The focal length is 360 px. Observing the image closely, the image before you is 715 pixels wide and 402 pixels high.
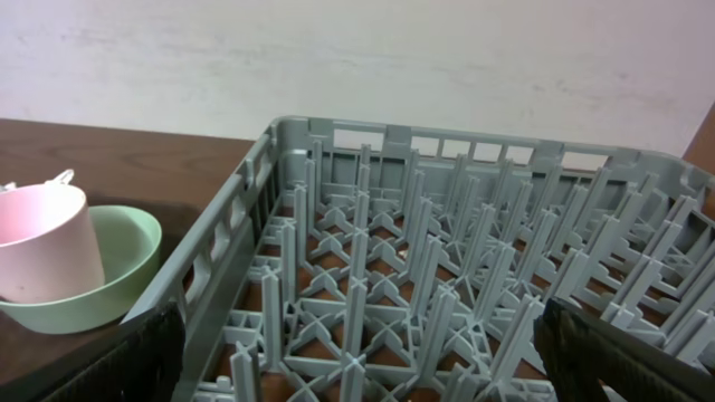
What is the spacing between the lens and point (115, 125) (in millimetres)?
620

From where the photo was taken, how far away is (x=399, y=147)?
1.473 ft

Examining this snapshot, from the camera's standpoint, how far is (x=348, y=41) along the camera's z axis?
0.537 metres

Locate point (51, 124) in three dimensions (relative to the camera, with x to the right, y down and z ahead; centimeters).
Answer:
(-51.8, -12.8, 61.5)

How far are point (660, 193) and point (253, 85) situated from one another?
1.891 feet

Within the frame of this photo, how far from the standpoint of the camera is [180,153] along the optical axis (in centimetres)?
55.8

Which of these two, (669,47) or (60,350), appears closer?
(60,350)

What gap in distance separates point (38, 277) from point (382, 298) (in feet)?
0.821

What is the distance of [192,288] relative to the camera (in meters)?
0.236

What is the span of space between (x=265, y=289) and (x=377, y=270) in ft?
0.495

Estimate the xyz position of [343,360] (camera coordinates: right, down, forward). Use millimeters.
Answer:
(-7, 112, 252)

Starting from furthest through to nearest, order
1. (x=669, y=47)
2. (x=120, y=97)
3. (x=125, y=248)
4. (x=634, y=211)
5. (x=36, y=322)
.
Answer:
(x=120, y=97) → (x=669, y=47) → (x=634, y=211) → (x=125, y=248) → (x=36, y=322)

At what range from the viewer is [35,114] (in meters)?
0.616

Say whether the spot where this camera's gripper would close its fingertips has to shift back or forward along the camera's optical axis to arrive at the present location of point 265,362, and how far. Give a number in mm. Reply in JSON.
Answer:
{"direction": "forward", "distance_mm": 154}

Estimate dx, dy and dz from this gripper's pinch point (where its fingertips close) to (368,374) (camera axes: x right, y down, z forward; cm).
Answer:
(1.0, 8.6, 15.3)

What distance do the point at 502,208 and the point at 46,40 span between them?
2.359 ft

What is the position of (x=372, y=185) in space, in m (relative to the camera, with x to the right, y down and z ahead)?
(0.024, -0.018, 0.473)

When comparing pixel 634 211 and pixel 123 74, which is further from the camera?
pixel 123 74

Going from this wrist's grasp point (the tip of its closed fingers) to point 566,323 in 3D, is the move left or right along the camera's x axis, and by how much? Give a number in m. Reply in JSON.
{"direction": "right", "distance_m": 0.048}

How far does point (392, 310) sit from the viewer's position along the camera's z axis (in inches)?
11.75

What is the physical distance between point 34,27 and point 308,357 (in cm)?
65.5

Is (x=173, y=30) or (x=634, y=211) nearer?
(x=634, y=211)

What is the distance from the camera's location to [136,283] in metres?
0.267

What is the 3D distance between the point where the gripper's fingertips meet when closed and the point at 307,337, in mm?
191

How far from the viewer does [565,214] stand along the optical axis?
39.6 cm

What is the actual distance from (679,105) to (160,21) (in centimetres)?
80.3

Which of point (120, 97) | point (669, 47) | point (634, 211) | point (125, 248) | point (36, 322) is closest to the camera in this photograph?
point (36, 322)
